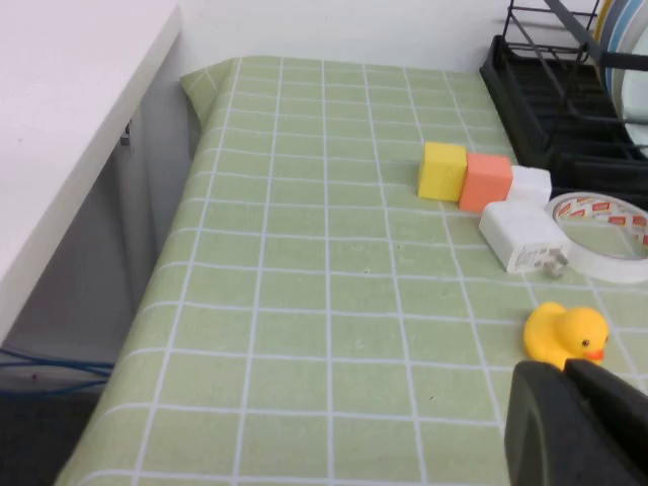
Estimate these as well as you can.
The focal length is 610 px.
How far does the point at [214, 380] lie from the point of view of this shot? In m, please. 0.349 m
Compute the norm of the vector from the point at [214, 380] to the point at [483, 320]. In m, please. 0.180 m
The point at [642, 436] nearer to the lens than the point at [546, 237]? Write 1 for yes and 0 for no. 1
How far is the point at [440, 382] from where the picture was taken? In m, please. 0.362 m
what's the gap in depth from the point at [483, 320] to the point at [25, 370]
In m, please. 0.675 m
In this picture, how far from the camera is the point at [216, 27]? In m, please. 0.717 m
